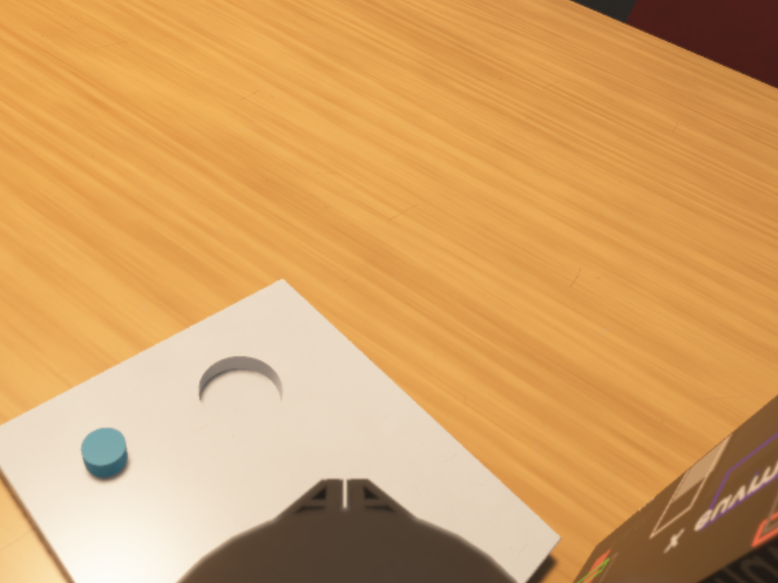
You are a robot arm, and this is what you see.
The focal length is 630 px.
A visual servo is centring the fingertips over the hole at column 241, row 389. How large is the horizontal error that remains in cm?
7.1
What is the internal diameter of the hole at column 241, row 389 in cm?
3.0
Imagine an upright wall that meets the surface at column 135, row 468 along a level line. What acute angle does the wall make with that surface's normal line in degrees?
0
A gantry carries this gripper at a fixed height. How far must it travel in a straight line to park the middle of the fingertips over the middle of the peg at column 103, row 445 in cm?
7.5
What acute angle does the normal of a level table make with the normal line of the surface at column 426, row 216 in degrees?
0
